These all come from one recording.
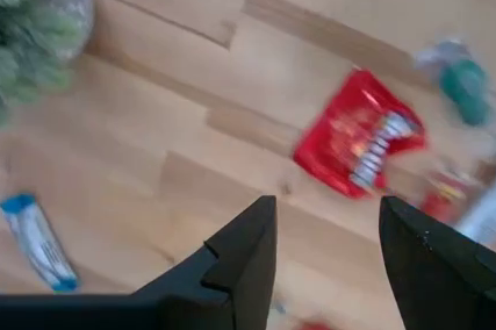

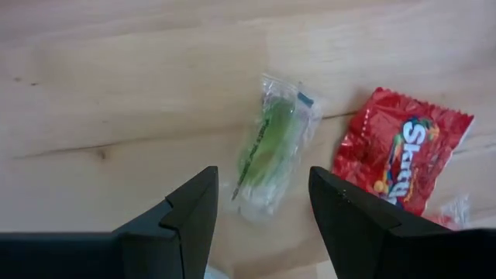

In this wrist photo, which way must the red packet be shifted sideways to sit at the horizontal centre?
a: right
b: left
b
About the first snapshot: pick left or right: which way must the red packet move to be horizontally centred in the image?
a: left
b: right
a
